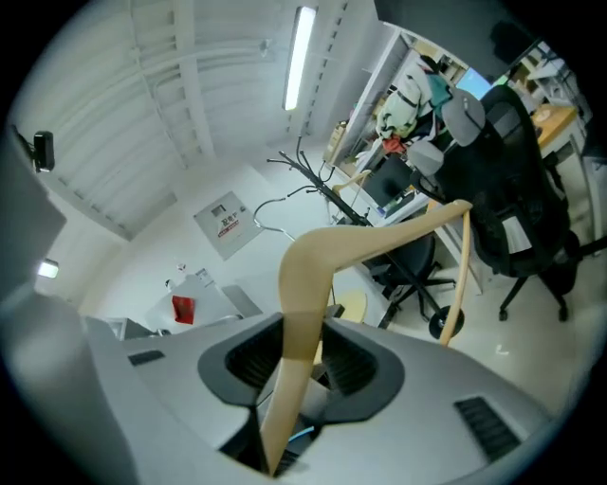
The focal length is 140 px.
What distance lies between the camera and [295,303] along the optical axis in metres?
0.11

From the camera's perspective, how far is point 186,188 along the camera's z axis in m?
1.33

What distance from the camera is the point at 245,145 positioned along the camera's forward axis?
1.92 meters

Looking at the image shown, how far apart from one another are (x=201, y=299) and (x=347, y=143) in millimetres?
2536

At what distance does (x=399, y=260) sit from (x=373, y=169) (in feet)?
7.02

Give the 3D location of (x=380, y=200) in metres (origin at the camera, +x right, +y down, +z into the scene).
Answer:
(1.013, -0.524, 1.669)

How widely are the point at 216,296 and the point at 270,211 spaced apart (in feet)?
3.09

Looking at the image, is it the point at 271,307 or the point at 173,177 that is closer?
the point at 271,307

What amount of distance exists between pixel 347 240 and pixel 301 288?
0.181 ft

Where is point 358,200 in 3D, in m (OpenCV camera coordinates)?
(0.884, -0.631, 2.085)

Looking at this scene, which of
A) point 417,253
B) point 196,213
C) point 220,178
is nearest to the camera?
point 417,253

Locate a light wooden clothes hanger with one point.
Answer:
(312, 276)

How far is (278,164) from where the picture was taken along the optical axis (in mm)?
2012

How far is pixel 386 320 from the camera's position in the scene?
1273mm

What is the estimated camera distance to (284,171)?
6.459 ft

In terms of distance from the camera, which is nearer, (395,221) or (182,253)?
(182,253)

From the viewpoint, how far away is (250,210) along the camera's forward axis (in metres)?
1.39

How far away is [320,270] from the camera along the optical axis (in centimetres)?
11.2
